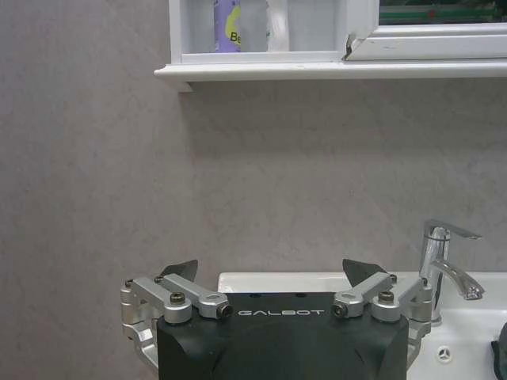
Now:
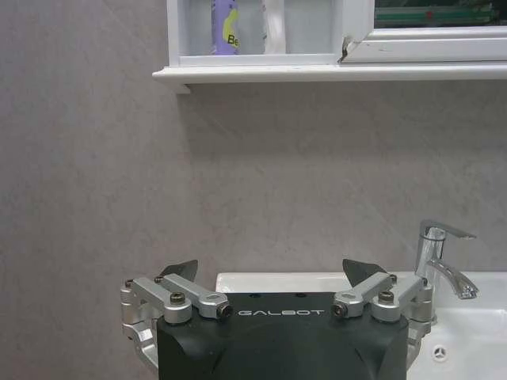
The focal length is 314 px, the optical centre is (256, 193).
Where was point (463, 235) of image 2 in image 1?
[469, 235]
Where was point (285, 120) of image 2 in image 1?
[288, 119]
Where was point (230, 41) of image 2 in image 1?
[232, 38]
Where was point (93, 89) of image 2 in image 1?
[95, 88]
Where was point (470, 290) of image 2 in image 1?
[476, 290]
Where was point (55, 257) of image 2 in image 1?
[56, 257]
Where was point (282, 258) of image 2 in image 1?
[284, 258]
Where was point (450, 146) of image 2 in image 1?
[455, 145]
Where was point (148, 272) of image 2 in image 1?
[149, 272]
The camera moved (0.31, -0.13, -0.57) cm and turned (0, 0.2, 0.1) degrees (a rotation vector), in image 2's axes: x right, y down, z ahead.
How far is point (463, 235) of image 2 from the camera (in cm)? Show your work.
In image 1: (469, 235)
Lens distortion: small
Without the rotation = (469, 235) rotated by (0, -0.2, -0.1) degrees = (467, 235)
Shift in x = 467 - 463 = 4 px, too small to triangulate
Depth: about 48.8 cm
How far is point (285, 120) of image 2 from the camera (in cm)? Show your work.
In image 1: (288, 119)
Lens distortion: small
Without the rotation = (288, 119) rotated by (0, -0.2, -0.1) degrees = (287, 119)
Shift in x = 287 - 285 = 2 px, too small to triangulate
Depth: about 61.2 cm
